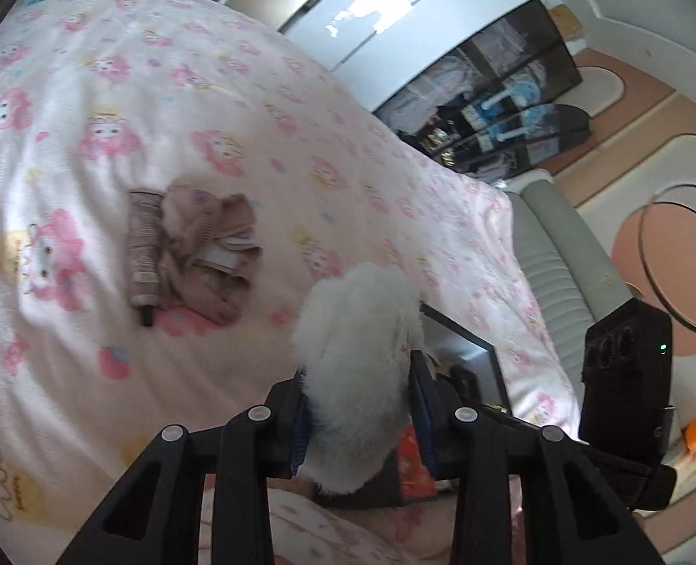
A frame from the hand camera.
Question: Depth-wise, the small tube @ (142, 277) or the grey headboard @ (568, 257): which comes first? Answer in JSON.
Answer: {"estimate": "small tube"}

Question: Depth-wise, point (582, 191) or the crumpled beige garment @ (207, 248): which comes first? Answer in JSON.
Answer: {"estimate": "crumpled beige garment @ (207, 248)"}

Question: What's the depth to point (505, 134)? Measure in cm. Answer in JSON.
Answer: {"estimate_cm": 181.6}

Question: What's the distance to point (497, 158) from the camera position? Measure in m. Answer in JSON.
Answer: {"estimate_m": 1.987}

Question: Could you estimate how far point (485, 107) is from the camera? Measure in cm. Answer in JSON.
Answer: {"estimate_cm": 167.7}

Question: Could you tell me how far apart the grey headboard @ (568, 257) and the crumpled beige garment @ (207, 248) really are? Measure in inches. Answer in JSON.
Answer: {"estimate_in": 54.3}

